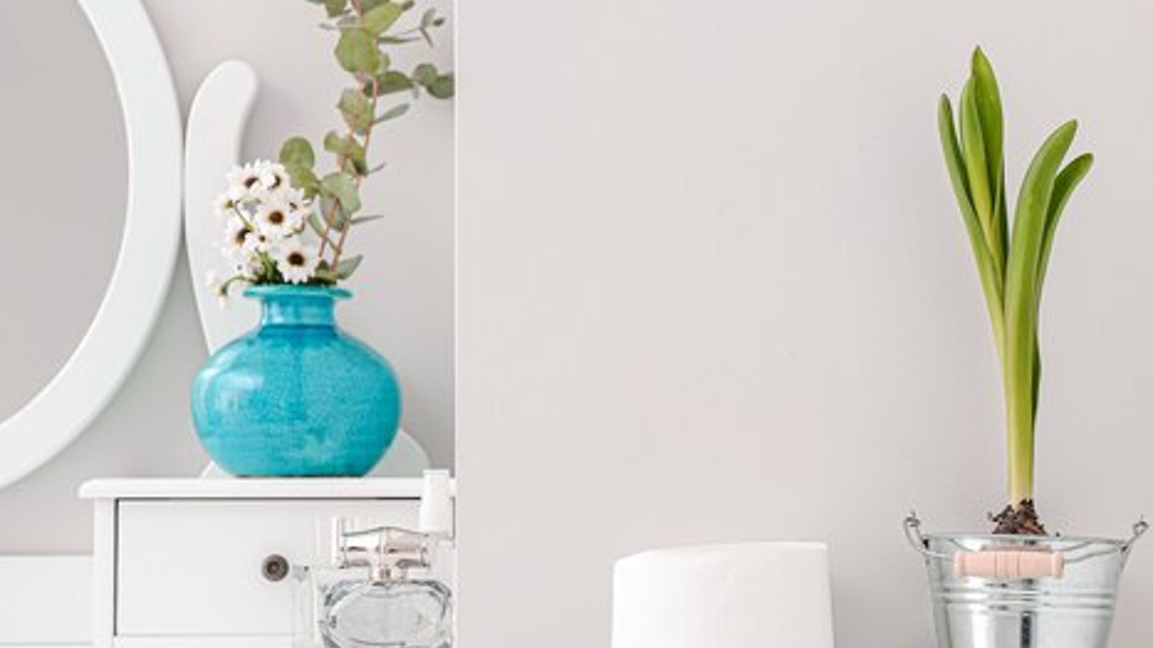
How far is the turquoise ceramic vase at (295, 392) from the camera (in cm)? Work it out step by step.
Edges: (190, 396), (403, 396)
True size ≈ 19.4 cm
Apparent size = 403 - 190 = 213 px
Focal length ≈ 1850 px
Distance from the camera = focal length × true size / apparent size = 1850 × 19.4 / 213 = 168.5 cm
